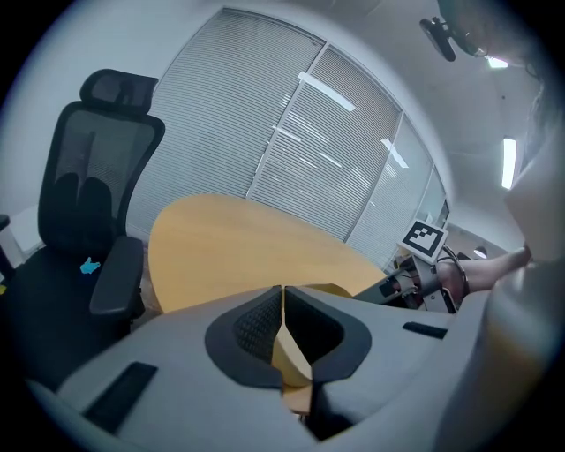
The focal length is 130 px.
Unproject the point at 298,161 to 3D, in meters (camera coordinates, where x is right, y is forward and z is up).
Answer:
(0.125, 1.078, 0.539)

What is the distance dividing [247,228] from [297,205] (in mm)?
823

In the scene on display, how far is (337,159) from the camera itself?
1.13m

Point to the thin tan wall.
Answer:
[291,349]

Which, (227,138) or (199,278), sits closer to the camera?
(199,278)

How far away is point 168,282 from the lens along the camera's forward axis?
0.14 meters

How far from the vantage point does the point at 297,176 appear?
3.670 ft

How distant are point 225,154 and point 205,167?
0.654ft

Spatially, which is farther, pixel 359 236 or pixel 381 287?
pixel 359 236

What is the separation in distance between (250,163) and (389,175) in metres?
1.58

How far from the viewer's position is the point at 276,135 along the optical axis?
3.156 ft

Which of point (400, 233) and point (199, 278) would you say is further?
point (400, 233)

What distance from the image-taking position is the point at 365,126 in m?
1.05

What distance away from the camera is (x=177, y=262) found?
0.587 ft

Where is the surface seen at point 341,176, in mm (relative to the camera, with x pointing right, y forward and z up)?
(554, 1198, 473)

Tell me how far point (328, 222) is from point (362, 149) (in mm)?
837

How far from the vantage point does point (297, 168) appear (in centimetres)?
109.6

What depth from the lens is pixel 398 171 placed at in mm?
1316
